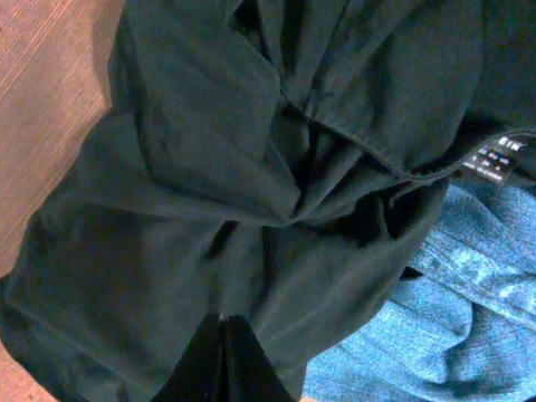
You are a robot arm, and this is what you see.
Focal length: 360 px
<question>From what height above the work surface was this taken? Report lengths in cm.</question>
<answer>23.8</answer>
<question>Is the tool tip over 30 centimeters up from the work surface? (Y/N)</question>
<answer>N</answer>
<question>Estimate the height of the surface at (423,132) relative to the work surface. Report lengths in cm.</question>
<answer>6.8</answer>
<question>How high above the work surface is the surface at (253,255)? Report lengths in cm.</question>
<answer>5.5</answer>
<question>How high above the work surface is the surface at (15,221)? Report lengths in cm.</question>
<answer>0.0</answer>
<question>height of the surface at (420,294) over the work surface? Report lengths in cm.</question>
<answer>3.4</answer>
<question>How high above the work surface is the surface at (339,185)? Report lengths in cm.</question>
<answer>5.9</answer>
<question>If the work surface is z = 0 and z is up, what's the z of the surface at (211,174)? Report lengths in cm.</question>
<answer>6.9</answer>
